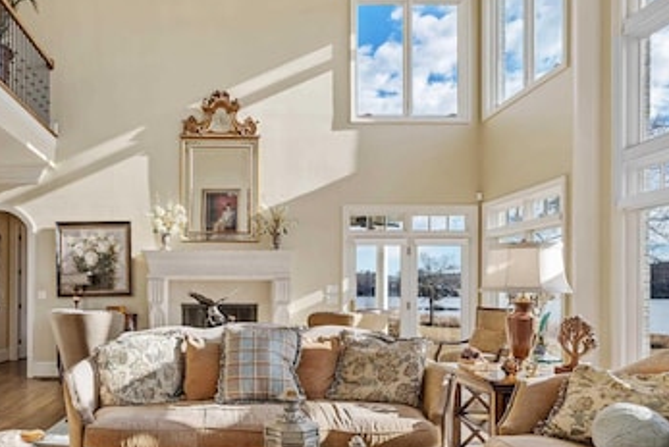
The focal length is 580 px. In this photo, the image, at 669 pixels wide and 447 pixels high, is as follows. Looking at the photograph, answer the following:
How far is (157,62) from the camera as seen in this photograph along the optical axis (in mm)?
7864

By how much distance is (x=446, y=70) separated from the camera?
8.60 metres

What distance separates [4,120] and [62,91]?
228 cm

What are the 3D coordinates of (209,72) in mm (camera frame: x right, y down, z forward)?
(-1733, -2021, 7960)

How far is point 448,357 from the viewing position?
5.72 meters

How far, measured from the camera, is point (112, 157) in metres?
7.59

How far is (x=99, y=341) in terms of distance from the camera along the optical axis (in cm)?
461

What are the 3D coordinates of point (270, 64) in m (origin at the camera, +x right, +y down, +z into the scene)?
(-0.91, -2.11, 8.10)

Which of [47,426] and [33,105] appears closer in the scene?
[47,426]

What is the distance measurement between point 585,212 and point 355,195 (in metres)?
3.15

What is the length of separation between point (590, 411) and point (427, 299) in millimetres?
5299

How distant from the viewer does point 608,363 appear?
5.36 metres

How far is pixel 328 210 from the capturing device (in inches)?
316

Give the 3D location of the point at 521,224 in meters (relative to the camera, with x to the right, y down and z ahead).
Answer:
(2.07, 0.05, 7.14)

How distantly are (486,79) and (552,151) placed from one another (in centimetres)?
219

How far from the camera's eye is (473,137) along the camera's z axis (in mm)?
8411

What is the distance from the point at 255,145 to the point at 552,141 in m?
3.53

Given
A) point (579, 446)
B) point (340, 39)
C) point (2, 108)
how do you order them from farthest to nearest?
point (340, 39)
point (2, 108)
point (579, 446)

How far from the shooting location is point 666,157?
5002mm

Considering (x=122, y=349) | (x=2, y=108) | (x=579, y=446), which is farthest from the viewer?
(x=2, y=108)

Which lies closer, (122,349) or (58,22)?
(122,349)

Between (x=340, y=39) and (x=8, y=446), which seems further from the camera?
(x=340, y=39)

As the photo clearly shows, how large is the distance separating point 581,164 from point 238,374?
3.84 meters
